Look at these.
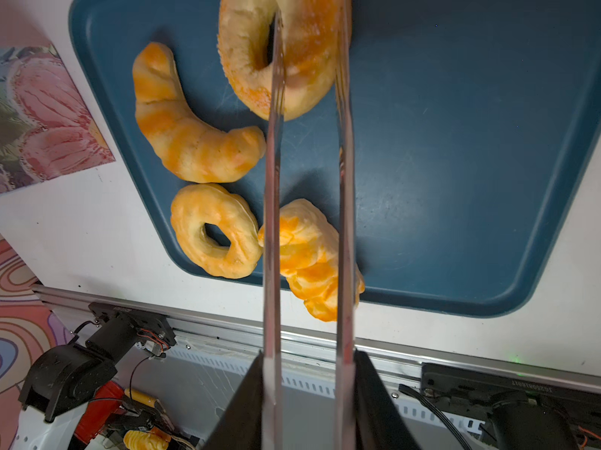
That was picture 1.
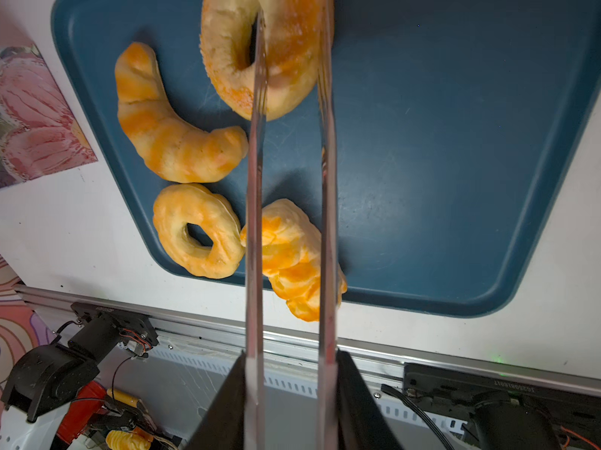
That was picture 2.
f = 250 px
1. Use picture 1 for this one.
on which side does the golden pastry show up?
Left
